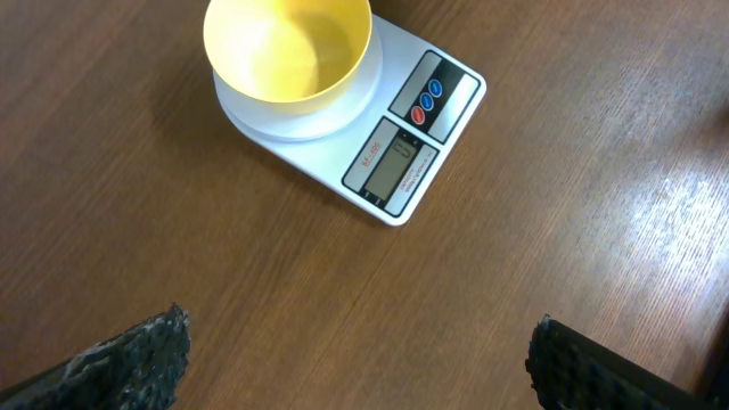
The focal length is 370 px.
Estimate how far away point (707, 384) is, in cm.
27.7
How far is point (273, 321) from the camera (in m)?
0.299
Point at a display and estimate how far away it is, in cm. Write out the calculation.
Location: (401, 153)
Edge pixels: (374, 195), (407, 143)
Apparent size = sqrt((407 - 374)^2 + (195 - 143)^2) = 62 px
Actual size: about 5.1 cm
Depth = focal length * actual size / apparent size = 370 * 5.1 / 62 = 30.4 cm
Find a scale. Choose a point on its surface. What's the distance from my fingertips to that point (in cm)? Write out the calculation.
Where the fingertips would meet: at (361, 336), depth: about 9.5 cm
Scale: at (370, 146), depth: about 30.3 cm
Ahead = object depth - fingertip depth = 30.3 - 9.5 = 20.8 cm
Right of the fingertips: about 0.6 cm
Down from the fingertips: about -8.2 cm
Straight-line distance = sqrt(ahead^2 + right^2 + down^2) = sqrt(20.8^2 + 0.6^2 + (-8.2)^2) = 22.4 cm
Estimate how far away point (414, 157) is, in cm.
30.4
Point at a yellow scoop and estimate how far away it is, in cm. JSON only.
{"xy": [285, 44], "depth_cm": 30.2}
